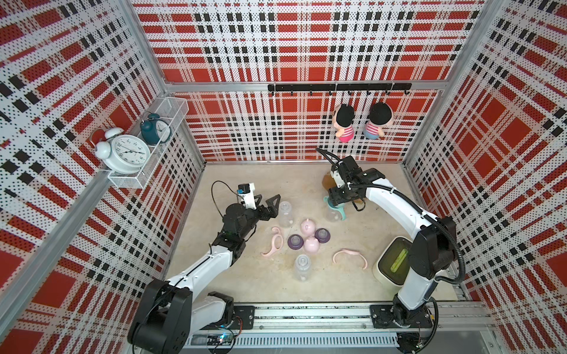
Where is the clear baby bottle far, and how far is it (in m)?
(330, 214), 0.996 m
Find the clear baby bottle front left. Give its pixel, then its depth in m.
(303, 268), 0.737 m
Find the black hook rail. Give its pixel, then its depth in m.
(386, 87), 0.902 m
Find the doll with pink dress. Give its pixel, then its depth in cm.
(343, 114), 96.1 cm
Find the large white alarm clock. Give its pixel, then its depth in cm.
(127, 154), 63.9 cm
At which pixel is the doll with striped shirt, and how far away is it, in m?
(381, 116), 0.939 m
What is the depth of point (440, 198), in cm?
100.1
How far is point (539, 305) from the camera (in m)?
0.600
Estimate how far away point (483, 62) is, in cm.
77.1
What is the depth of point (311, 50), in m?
0.824
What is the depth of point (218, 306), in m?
0.613
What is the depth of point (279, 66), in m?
0.873
